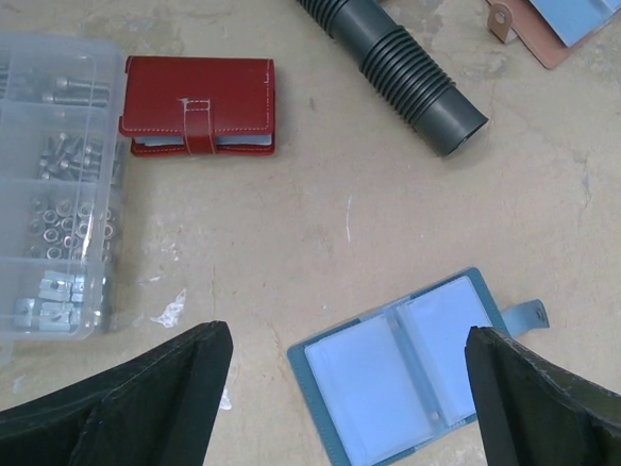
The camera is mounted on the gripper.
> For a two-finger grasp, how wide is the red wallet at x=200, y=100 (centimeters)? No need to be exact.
7
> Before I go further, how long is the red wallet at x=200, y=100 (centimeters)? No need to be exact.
10
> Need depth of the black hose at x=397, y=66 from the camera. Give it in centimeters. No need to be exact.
34
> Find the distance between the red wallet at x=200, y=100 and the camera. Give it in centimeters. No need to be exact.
32
